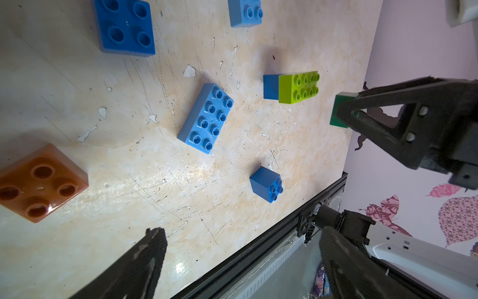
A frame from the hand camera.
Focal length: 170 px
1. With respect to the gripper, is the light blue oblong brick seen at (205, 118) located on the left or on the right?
left
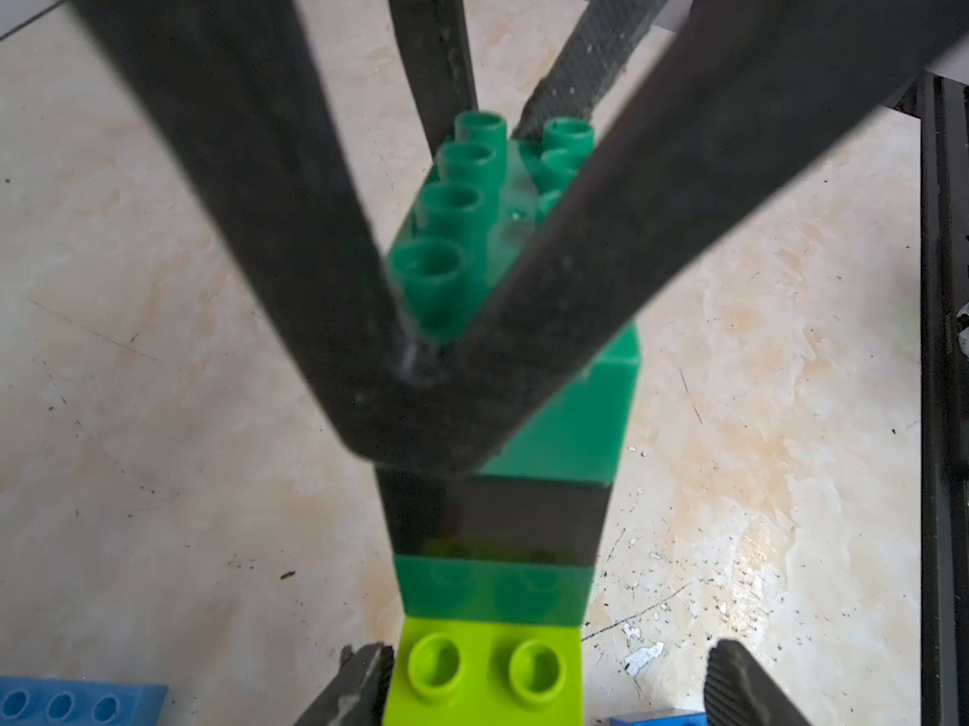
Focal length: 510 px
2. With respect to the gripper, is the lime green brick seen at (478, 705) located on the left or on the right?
left
